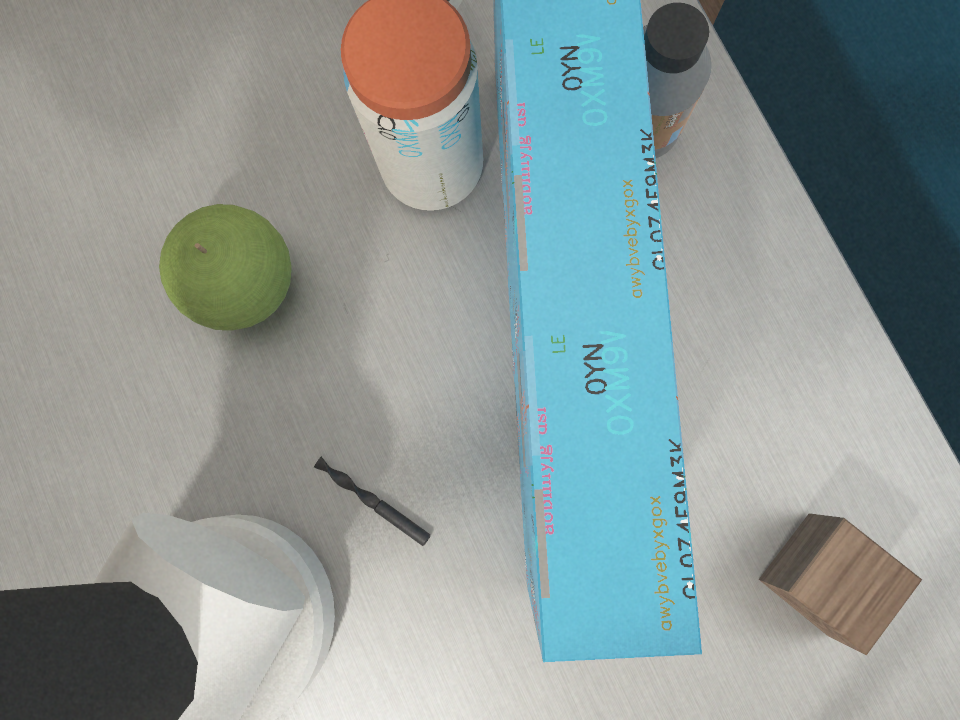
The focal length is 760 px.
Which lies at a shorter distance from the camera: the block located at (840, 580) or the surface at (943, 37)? The block located at (840, 580)
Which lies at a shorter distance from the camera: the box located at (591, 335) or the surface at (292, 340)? The box located at (591, 335)
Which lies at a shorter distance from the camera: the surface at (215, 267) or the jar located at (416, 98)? The jar located at (416, 98)
